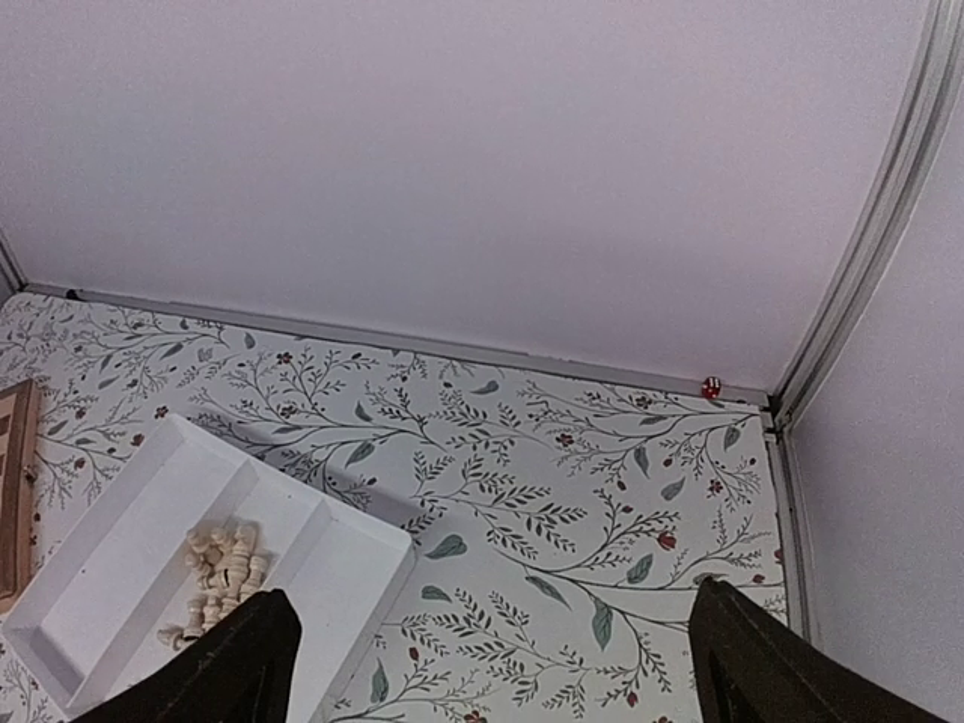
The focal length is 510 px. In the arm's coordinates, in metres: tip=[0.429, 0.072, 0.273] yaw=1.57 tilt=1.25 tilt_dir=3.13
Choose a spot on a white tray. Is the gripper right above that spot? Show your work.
White tray: at (115, 583)
Spot straight below the gripper: below the image
Error right in the image ≈ -0.305 m
Error up in the image ≈ 0.076 m
Image right, in the arm's axes = (cos(yaw), sin(yaw)) = (cos(1.57), sin(1.57)) = (0.001, 1.000)
Image up, in the arm's axes = (-sin(yaw), cos(yaw)) = (-1.000, 0.001)
Move = error right · image right + error up · image up = -0.305 · (0.001, 1.000) + 0.076 · (-1.000, 0.001) = (-0.076, -0.305) m
New position = tip + move = (0.429, 0.072) + (-0.076, -0.305) = (0.353, -0.233) m
Length of the move = √((-0.076)² + (-0.305)²) = 0.314 m
Lined up (within 0.02 m)? 0.314 ≥ 0.02, so no
